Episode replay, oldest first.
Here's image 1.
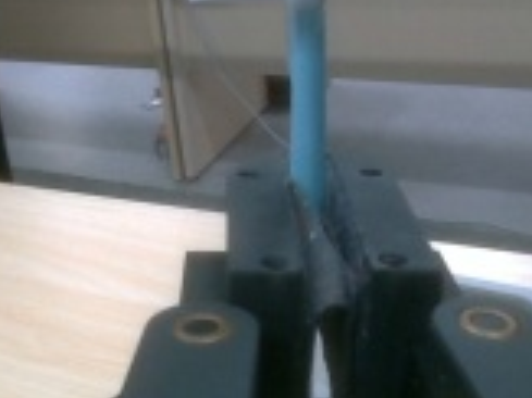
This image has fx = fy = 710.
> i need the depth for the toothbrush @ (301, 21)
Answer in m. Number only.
0.09
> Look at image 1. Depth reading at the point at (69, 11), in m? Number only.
1.82
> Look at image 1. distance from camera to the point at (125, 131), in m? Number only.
2.29
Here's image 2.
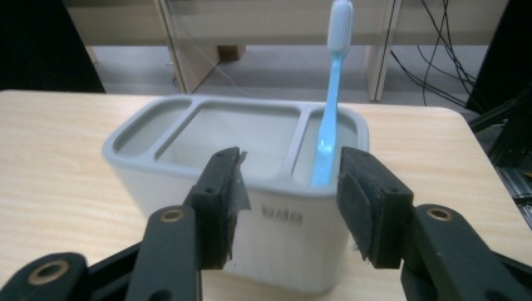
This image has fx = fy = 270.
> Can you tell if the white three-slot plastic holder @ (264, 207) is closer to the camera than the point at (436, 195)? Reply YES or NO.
YES
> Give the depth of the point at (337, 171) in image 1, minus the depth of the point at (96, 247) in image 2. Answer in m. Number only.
-0.13
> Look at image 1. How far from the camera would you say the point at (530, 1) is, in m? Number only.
1.42
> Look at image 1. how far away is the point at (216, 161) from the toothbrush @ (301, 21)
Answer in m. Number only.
1.96
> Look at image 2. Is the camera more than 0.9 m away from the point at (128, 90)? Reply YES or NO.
YES
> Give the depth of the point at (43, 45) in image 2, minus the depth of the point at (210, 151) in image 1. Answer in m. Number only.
-0.80
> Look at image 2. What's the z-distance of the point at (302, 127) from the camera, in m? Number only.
0.16
